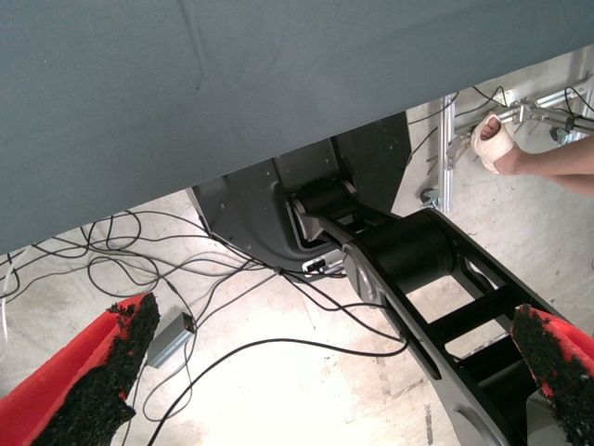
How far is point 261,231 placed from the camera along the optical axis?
0.974m

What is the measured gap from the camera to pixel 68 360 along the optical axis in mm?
70

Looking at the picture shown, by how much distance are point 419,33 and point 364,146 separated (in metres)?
0.693

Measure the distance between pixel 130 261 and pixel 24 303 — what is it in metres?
0.325

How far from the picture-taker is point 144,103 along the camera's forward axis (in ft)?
0.777

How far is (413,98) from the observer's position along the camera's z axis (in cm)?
30.7

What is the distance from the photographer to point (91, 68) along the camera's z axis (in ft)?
0.715

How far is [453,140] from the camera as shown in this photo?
4.281ft

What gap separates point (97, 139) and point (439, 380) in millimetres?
456

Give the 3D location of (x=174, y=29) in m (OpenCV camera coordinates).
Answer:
(-0.080, -0.123, 0.223)

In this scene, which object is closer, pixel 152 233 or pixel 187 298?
pixel 152 233

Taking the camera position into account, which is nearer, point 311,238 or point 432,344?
point 432,344

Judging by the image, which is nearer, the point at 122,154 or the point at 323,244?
the point at 122,154

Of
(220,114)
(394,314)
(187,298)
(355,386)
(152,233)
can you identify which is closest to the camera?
(220,114)

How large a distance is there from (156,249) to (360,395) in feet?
4.625

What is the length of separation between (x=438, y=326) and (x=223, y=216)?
619 millimetres

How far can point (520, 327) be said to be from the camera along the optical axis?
9.5cm

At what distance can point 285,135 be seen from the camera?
282mm

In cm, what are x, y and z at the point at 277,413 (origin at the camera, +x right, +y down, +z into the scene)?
(-13.0, 92.6, 180.4)

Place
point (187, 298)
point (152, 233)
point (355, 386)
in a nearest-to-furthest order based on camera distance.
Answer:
point (152, 233), point (187, 298), point (355, 386)

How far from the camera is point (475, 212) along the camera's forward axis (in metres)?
1.663

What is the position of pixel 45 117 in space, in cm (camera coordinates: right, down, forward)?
(-15.9, -6.8, 22.2)
